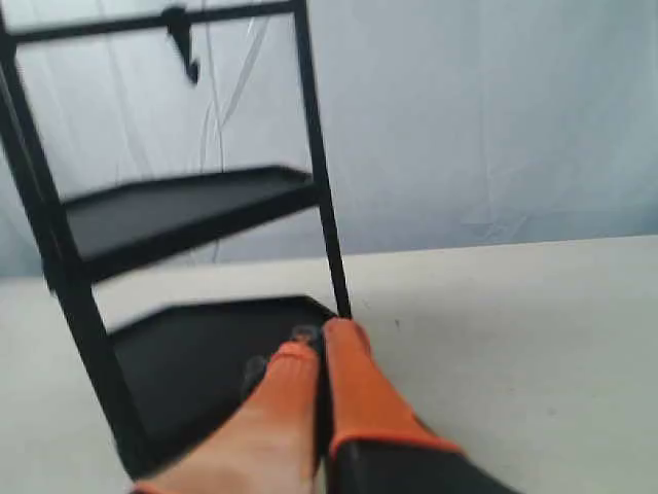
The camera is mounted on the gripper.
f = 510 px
<question>Of the two sideways gaps around the black rack at (x=166, y=375), is the gap to the left border the larger one?
1. no 2. yes</question>
<answer>1</answer>
<question>In a copy of this image mirrored top-to-bottom, is the dark stand pole at (x=304, y=57) to the left or right of the hook at (x=175, y=15)?
1. right 2. left</question>
<answer>1</answer>
